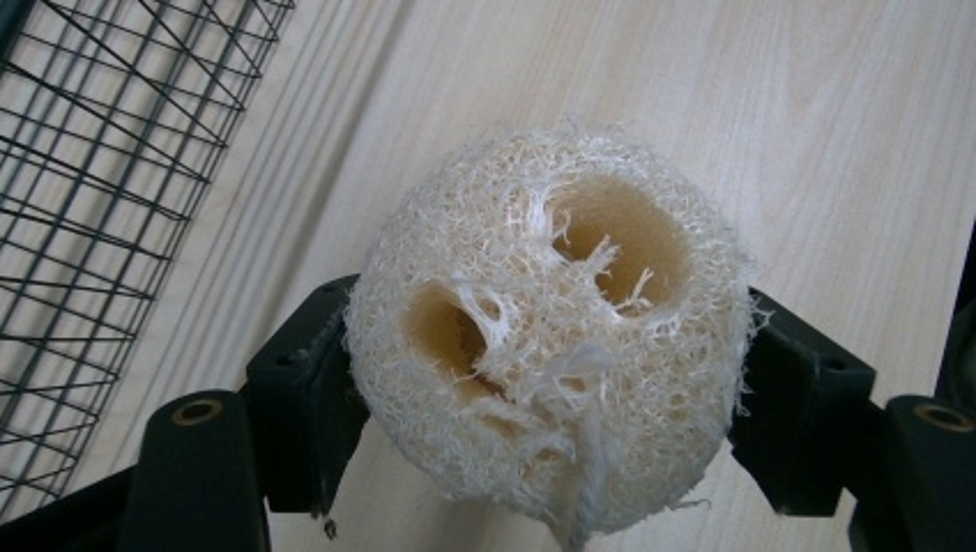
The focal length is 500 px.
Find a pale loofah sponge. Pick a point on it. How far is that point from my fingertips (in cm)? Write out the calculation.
Where the fingertips would meet: at (530, 309), depth ≈ 11.4 cm
Pale loofah sponge: at (551, 313), depth ≈ 6.7 cm
Forward = object depth - fingertip depth = 6.7 - 11.4 = -4.7 cm
Right of the fingertips ≈ -0.1 cm
Down from the fingertips ≈ -0.2 cm
Straight-line distance = √(forward² + right² + down²) = √((-4.7)² + (-0.1)² + (-0.2)²) = 4.7 cm
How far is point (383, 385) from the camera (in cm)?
6.8
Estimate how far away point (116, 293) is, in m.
0.15
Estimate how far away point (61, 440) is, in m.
0.15
